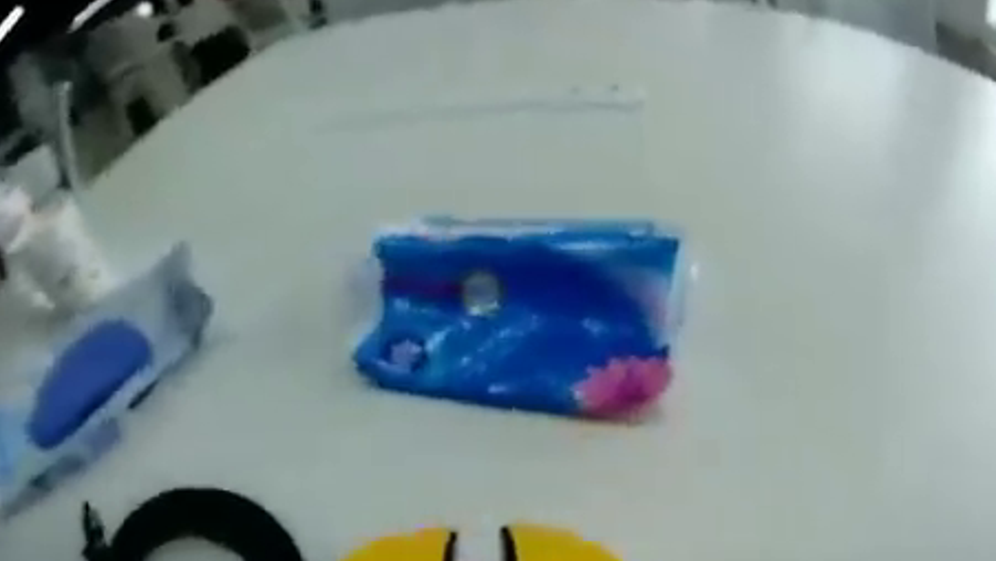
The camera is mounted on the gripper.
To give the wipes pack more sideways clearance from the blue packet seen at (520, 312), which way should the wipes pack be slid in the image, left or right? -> Left.
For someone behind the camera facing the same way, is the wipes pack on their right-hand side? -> No.
